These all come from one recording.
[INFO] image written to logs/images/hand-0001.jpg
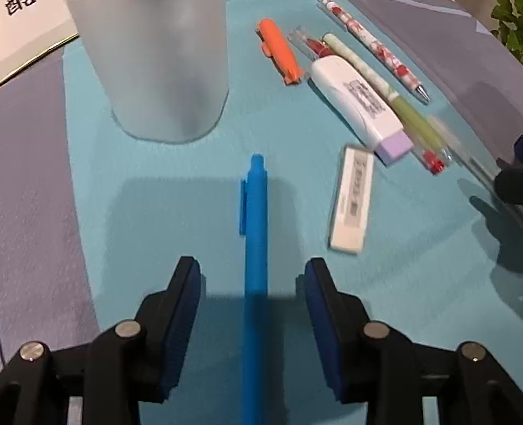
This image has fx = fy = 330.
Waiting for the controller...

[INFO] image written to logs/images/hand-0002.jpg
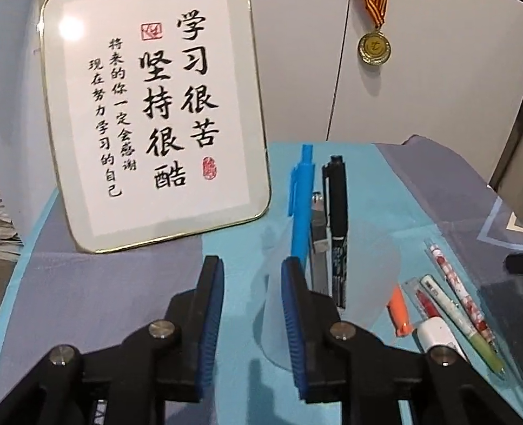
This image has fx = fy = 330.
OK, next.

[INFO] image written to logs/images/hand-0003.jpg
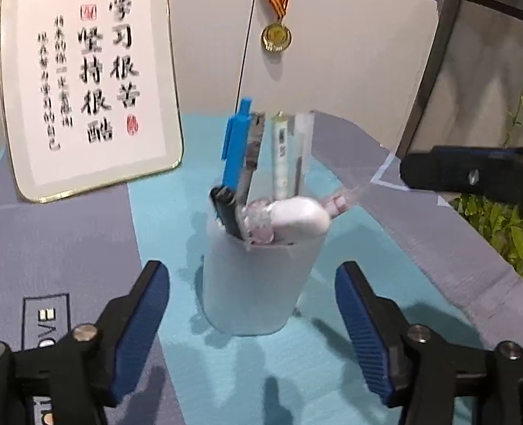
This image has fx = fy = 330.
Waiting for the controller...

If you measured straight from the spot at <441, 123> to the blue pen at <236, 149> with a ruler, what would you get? Approx. 0.921 meters
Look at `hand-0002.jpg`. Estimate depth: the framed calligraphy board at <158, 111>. Approx. 0.262 meters
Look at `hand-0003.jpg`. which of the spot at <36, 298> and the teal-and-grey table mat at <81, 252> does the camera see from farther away The teal-and-grey table mat at <81, 252>
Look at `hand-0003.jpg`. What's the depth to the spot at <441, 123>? Approx. 0.885 meters
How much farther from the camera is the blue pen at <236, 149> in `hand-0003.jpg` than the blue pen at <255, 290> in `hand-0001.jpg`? 0.055 meters
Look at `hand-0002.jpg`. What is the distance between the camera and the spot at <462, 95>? Approx. 0.621 meters
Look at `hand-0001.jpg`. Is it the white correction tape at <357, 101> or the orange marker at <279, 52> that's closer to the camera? The white correction tape
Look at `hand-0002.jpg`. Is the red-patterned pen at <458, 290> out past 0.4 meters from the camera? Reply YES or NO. NO
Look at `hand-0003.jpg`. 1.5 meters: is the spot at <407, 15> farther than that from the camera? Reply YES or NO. NO
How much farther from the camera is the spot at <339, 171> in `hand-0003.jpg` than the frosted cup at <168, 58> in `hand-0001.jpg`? 0.307 meters
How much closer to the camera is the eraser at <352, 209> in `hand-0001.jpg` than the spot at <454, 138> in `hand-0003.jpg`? 0.698 meters
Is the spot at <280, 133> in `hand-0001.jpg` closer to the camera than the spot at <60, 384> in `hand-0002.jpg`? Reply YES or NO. NO
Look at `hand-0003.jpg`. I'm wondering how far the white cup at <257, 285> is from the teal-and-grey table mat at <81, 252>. Approx. 0.160 meters
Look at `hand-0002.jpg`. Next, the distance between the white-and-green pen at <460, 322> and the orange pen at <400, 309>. Approx. 0.061 meters
